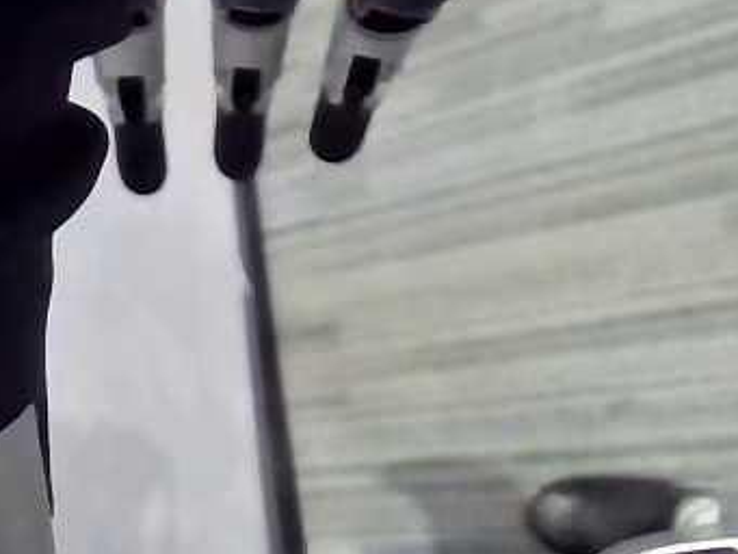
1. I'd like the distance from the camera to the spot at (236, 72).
Approx. 0.136 metres.
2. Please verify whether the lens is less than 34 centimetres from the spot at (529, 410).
Nope.
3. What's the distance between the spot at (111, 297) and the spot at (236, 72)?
Approx. 0.333 metres.
